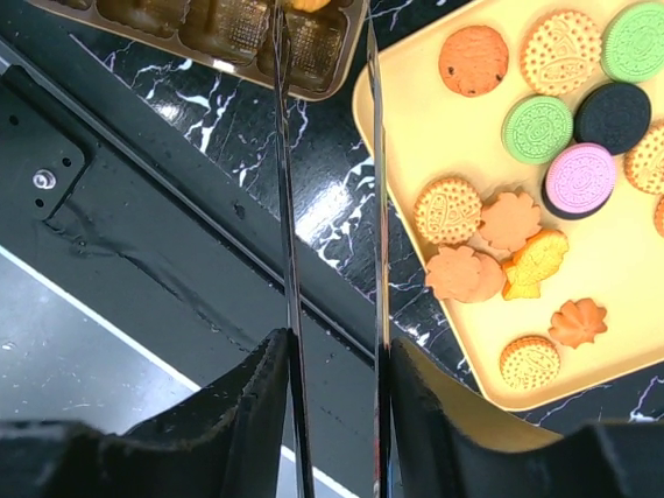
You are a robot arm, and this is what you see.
Would the brown tray at [221, 34] sit on the left once the photo is rotated through 180 degrees?

No.

Which way should the gripper move sideways to back away from the orange fish-like cookie at [538, 261], right or left, from the camera's view?

Left.

